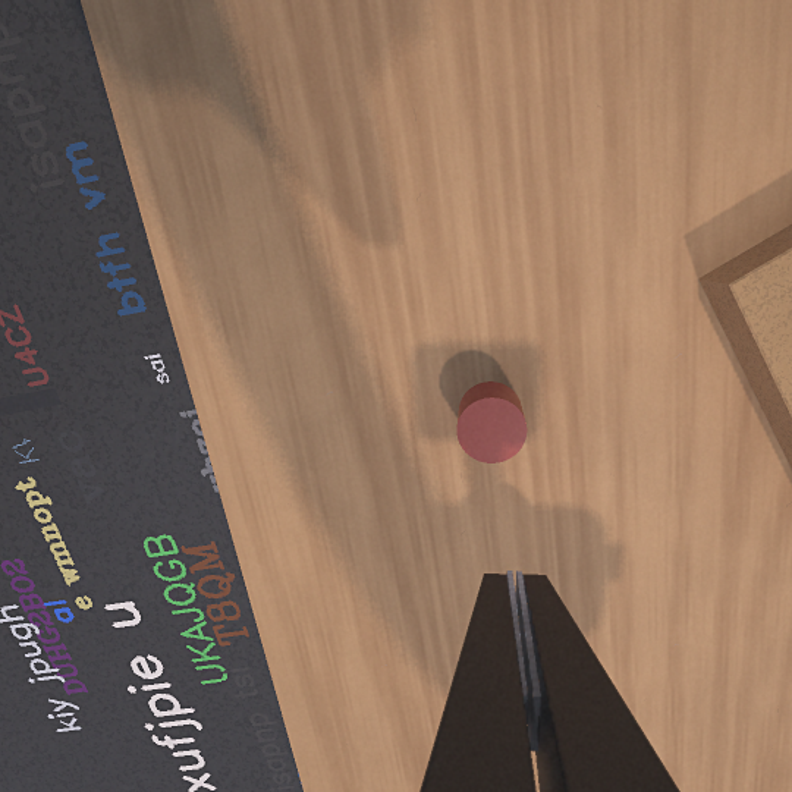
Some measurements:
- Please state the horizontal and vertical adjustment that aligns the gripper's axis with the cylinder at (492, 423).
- 0.1 cm left, 0.6 cm up
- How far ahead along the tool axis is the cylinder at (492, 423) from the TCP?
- ~9.9 cm
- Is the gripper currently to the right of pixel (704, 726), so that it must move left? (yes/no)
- no
